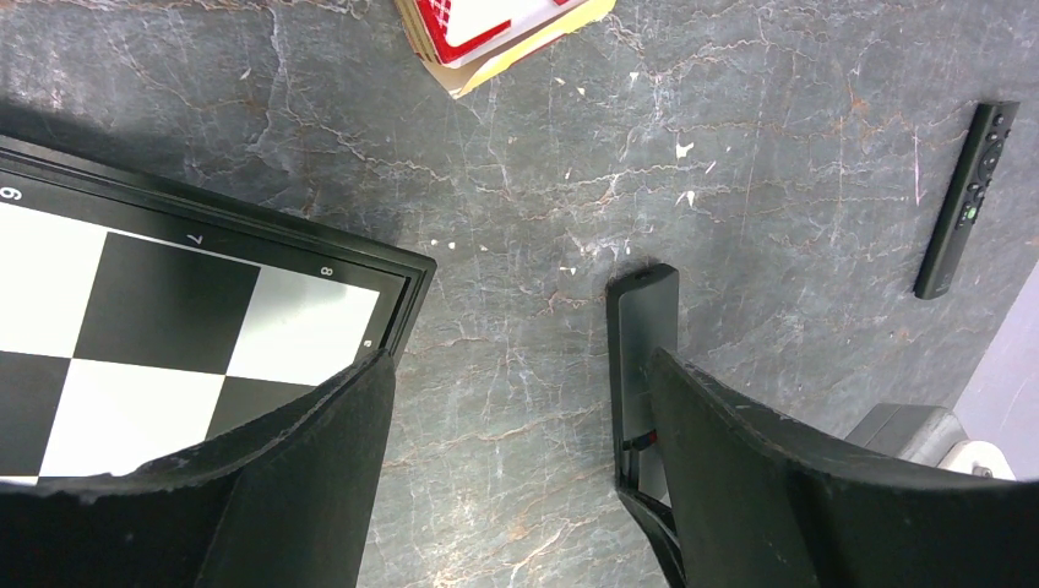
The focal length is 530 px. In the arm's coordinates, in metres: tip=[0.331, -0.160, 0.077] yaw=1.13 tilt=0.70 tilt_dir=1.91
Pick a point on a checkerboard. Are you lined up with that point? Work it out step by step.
Checkerboard: pixel (167, 337)
Where the gripper would land if it went straight down: (432, 284)
Gap right in the image ≈ -0.084 m
Gap up in the image ≈ 0.010 m, after correcting for the viewing angle (in raw pixels, the point is below the landing spot)
Image right, in the arm's axes = (cos(yaw), sin(yaw)) = (cos(1.13), sin(1.13)) = (0.427, 0.904)
Image up, in the arm's axes = (-sin(yaw), cos(yaw)) = (-0.904, 0.427)
Move = gap right × image right + gap up × image up = -0.084 × (0.427, 0.904) + 0.010 × (-0.904, 0.427) = (-0.045, -0.072) m
Goal = tip + move = (0.331, -0.160) + (-0.045, -0.072) = (0.286, -0.232) m
Distance to move = √((-0.045)² + (-0.072)²) = 0.085 m
Lined up (within 0.02 m)? 0.085 ≥ 0.02, so no
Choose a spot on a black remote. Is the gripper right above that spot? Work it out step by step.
Black remote: pixel (994, 115)
Where the gripper would land if it went straight down: (432, 284)
Gap right in the image ≈ 0.411 m
Gap up in the image ≈ 0.043 m
Image right, in the arm's axes = (cos(yaw), sin(yaw)) = (cos(1.13), sin(1.13)) = (0.427, 0.904)
Image up, in the arm's axes = (-sin(yaw), cos(yaw)) = (-0.904, 0.427)
Move = gap right × image right + gap up × image up = 0.411 × (0.427, 0.904) + 0.043 × (-0.904, 0.427) = (0.137, 0.390) m
Goal = tip + move = (0.331, -0.160) + (0.137, 0.390) = (0.468, 0.230) m
Distance to move = √(0.137² + 0.390²) = 0.413 m
Lined up (within 0.02 m)? 0.413 ≥ 0.02, so no
